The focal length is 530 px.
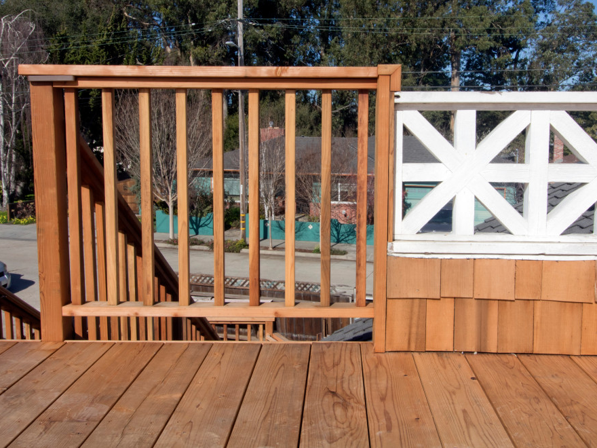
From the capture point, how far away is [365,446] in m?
1.52

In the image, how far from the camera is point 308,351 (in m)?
2.23

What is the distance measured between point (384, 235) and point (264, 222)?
2040cm

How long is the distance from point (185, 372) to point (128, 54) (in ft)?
94.4

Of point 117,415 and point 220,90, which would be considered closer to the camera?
point 117,415

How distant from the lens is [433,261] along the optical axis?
2.19 meters

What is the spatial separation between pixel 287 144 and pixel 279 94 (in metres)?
30.9

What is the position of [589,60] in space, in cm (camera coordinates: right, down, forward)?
(1695, -955, 3130)

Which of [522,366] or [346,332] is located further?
[346,332]

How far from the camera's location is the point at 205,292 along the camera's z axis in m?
12.2

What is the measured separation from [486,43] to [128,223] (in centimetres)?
2981

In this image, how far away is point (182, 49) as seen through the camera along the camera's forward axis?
32728 millimetres

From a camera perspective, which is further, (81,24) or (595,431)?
(81,24)

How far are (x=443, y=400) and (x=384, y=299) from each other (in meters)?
0.53

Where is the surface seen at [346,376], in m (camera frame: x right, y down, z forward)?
(0.18, 0.57, 1.99)

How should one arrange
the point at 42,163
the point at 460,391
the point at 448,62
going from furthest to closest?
1. the point at 448,62
2. the point at 42,163
3. the point at 460,391

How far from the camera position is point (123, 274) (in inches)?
110

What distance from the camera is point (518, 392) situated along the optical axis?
1849mm

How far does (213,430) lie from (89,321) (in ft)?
4.77

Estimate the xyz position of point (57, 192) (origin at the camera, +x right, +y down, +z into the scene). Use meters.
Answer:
(-1.03, -0.13, 2.27)

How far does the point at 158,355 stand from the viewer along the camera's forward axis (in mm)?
2177

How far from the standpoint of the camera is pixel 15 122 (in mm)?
25600

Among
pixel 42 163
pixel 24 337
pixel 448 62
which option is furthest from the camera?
pixel 448 62
